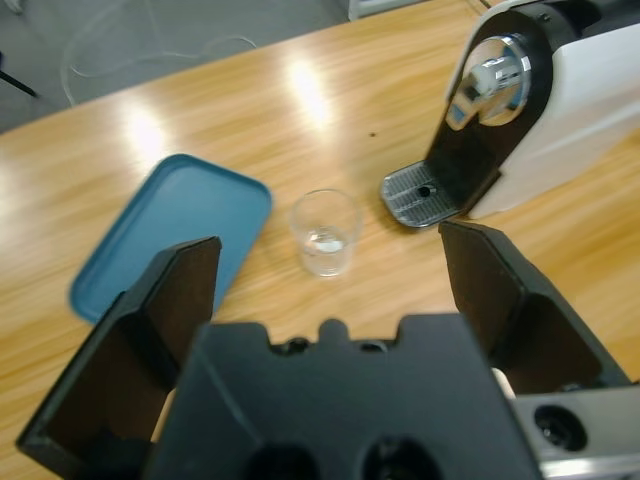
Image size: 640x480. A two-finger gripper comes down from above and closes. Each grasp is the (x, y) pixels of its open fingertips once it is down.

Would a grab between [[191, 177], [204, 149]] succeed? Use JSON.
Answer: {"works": true}

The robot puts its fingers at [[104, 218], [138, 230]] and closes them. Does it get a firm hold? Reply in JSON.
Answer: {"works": true}

